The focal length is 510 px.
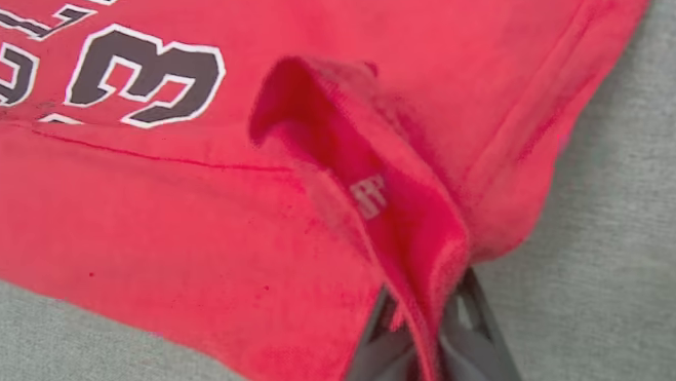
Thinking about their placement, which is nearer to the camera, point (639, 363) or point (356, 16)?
point (639, 363)

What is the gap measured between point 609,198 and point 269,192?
4.51 inches

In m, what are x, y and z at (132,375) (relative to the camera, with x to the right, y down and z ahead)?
(-0.083, 0.076, 0.213)

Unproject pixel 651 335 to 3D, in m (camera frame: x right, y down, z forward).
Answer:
(0.091, 0.042, 0.130)

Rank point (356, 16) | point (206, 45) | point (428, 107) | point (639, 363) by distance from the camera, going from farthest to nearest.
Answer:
1. point (206, 45)
2. point (356, 16)
3. point (428, 107)
4. point (639, 363)

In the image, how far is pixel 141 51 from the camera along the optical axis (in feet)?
0.791

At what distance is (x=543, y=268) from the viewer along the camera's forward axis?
147 millimetres

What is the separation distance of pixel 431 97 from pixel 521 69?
1.22 inches

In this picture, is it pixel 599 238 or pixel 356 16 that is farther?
pixel 356 16

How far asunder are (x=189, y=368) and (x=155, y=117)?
102mm

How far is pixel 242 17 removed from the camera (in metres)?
0.225

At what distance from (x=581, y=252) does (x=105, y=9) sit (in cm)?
24.0

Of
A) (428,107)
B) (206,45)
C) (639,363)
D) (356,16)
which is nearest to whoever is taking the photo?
(639,363)

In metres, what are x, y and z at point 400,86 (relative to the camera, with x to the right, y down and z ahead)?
(0.022, -0.036, 0.177)

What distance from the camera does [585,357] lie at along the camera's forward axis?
13.7 cm

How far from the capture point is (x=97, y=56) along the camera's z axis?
0.251m

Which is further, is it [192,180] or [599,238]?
[192,180]

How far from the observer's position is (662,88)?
0.144 m

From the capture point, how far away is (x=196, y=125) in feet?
0.694

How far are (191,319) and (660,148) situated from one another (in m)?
0.178

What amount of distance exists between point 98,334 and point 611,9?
0.770 ft

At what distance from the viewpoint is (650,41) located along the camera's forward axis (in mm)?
150

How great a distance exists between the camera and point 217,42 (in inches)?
8.88
